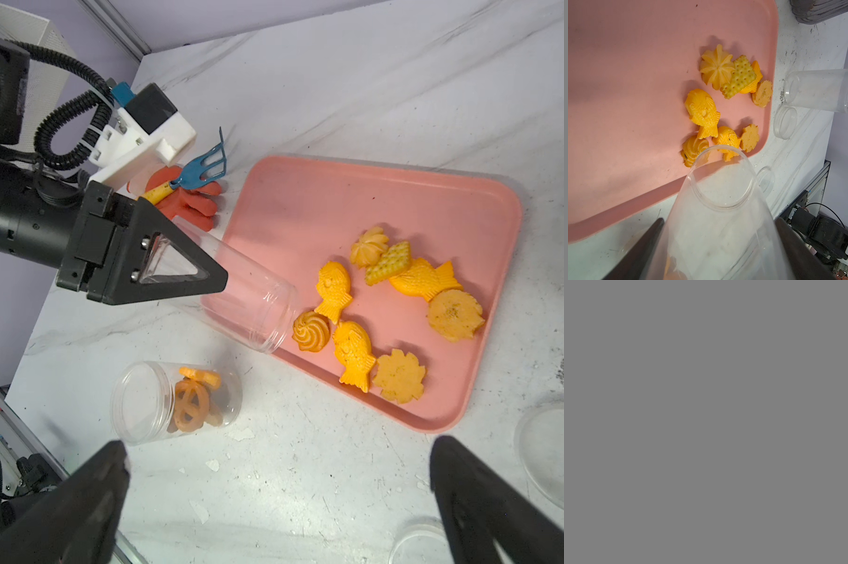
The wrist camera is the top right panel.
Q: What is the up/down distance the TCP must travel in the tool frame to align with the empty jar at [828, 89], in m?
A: up by 0.039
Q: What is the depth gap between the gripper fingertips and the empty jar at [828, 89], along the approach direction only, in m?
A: 0.199
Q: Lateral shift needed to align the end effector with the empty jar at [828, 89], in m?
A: right by 0.174
